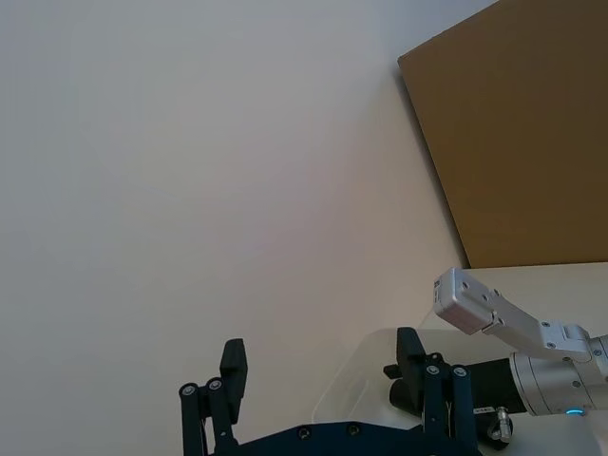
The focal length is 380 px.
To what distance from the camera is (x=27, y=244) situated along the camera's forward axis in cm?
36.2

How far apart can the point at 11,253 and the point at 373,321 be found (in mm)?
546

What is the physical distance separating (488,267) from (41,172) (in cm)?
88.2

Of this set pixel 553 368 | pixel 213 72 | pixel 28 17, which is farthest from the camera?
pixel 213 72

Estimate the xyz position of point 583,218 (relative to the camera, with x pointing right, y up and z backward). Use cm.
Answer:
(55.6, 0.9, -74.0)

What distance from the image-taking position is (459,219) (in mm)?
895

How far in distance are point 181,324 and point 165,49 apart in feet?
1.13

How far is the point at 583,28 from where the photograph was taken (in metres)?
0.64

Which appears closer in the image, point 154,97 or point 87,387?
point 87,387

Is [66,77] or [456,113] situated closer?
[66,77]

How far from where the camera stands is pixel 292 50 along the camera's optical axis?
0.63 metres

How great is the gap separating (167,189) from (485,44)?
2.198 feet

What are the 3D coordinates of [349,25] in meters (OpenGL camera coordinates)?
(0.088, 0.397, -0.748)

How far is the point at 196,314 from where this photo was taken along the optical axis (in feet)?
1.53

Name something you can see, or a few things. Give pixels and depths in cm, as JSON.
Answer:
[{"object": "brown board", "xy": [513, 133], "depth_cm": 76.1}]

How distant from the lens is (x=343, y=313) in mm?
637

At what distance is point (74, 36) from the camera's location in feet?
1.32

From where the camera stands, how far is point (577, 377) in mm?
319
